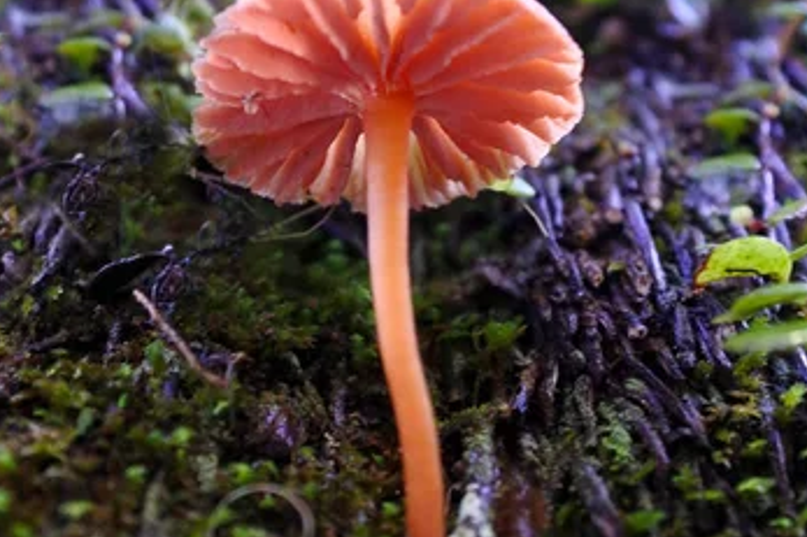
Operator: I'd like the distance from the camera to the small green leaf near [745, 261].
Robot: approximately 7.6 cm
Operator: I'd like the distance from the camera to the mushroom cap near [370, 54].
Robot: approximately 7.2 cm
Operator: I'd like the distance from the camera to the mushroom stem.
Robot: approximately 7.0 cm
Operator: I'd like the distance from the camera to the point at [489, 149].
Robot: approximately 8.0 cm
